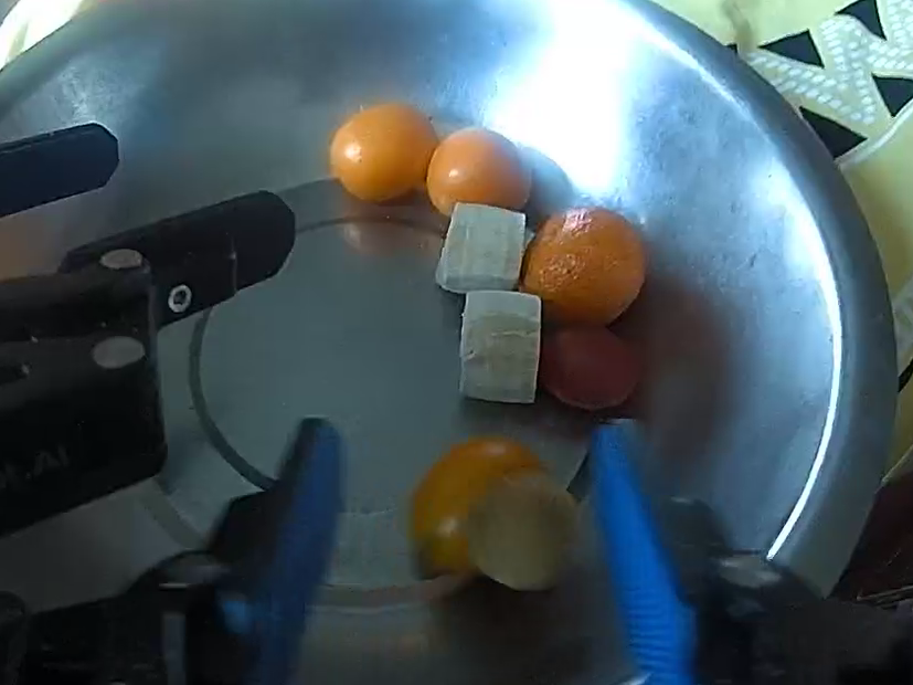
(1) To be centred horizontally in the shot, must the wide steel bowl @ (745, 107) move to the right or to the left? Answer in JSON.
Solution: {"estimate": "left"}
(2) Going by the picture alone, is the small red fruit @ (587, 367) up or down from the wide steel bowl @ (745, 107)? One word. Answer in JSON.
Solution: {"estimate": "down"}
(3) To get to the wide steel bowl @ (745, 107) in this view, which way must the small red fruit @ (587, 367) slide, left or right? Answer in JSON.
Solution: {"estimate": "right"}
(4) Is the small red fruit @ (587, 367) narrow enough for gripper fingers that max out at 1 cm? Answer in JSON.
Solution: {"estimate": false}
